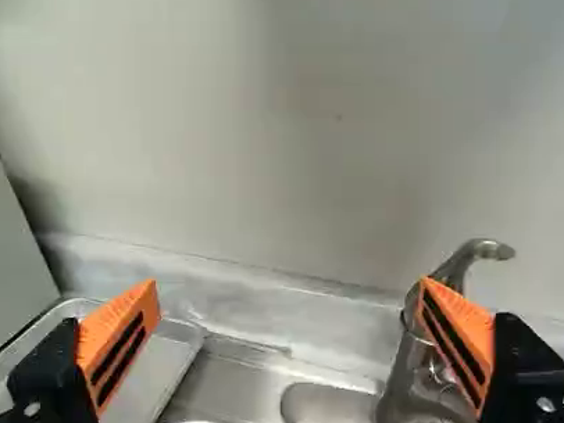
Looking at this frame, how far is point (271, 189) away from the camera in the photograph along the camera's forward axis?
37.1 cm

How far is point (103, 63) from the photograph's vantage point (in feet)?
1.162

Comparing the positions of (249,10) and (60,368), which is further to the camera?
(249,10)

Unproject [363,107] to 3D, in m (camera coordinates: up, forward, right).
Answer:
(0.096, 0.302, 0.075)

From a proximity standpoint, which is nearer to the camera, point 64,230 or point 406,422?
point 406,422

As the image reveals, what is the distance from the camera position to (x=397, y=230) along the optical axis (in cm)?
35.3

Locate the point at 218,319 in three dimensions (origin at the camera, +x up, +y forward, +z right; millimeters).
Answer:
(-151, 458, -87)

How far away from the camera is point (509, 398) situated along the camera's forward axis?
0.350 feet

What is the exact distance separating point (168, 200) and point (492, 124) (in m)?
0.360

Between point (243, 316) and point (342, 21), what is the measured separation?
360 millimetres

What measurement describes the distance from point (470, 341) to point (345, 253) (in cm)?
26.2

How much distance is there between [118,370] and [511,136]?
1.081 ft

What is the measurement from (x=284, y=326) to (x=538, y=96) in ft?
1.184

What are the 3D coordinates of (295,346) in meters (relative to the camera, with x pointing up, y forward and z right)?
(-0.178, 0.433, 0.018)

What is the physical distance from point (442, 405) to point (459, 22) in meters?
0.284

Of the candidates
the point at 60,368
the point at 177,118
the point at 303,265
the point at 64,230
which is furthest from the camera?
the point at 64,230

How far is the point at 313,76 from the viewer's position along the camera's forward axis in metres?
0.302

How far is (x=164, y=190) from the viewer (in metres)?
0.416

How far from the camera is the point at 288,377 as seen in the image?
1.303ft

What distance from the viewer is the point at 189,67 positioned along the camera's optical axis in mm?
330

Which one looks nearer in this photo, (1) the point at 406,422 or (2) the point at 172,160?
(1) the point at 406,422

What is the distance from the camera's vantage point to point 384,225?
13.95 inches

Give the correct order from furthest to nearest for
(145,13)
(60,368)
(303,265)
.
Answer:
(303,265)
(145,13)
(60,368)
